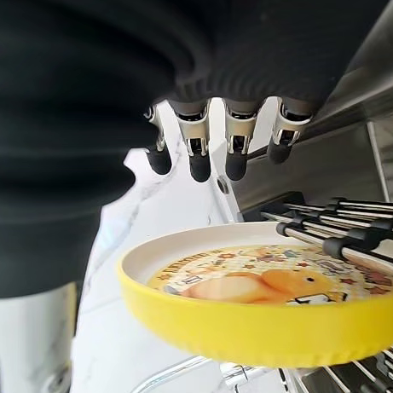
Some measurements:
### Would you say the spot at 357,100 or the spot at 286,26 is farther from the camera?
The spot at 357,100.

### How far apart are the spot at 357,100 and the spot at 286,26 in real space, point to point? Roughly is fine. Spell it out.
One hundred seventy-six millimetres.

### Does the spot at 110,328 lie farther from the camera than the spot at 228,88?
Yes.

### Please report the distance between the lens and the spot at 232,87. Roughly is fine. Spell it out.
Eighty-three millimetres.

### distance camera the spot at 119,73
Roughly is fine. Spell it out.
Fifty-four millimetres.

### Say the depth of the spot at 195,65. Roughly is fine. Spell it out.
Seventy-one millimetres.

### Quick check: how far is the spot at 228,88 from the spot at 195,65? Roughly is fine. Spell it out.
Seventeen millimetres.

